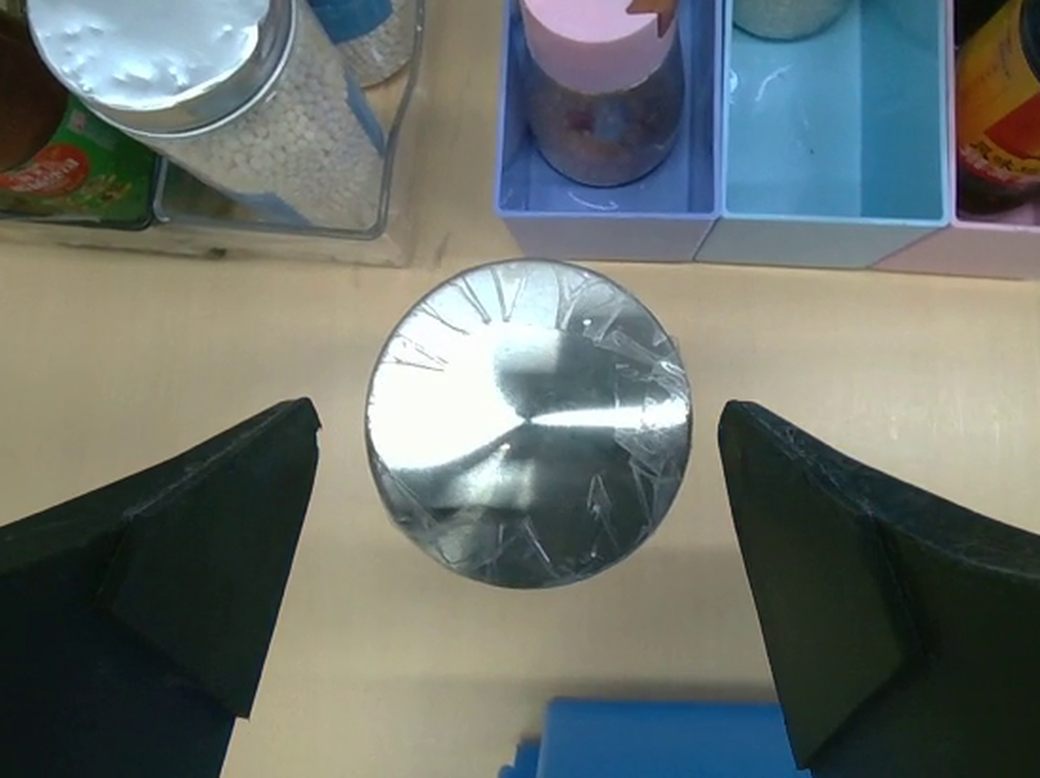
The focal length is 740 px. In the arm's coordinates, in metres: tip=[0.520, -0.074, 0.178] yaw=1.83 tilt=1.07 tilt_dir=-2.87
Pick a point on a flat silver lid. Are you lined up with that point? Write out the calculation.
Flat silver lid: pixel (527, 423)
Where the gripper would land if it went straight down: (518, 415)
Offset right in the image ≈ 0.002 m
Offset up in the image ≈ -0.001 m
Image right, in the arm's axes = (cos(yaw), sin(yaw)) = (cos(1.83), sin(1.83)) = (-0.256, 0.967)
Image up, in the arm's axes = (-sin(yaw), cos(yaw)) = (-0.967, -0.256)
Move = offset right × image right + offset up × image up = 0.002 × (-0.256, 0.967) + (-0.001) × (-0.967, -0.256) = (0.000, 0.002) m
Target = tip + move = (0.520, -0.074) + (0.000, 0.002) = (0.520, -0.072) m
Length of the move = √(0.000² + 0.002²) = 0.002 m
Lined up (within 0.02 m)? 0.002 < 0.02, so yes
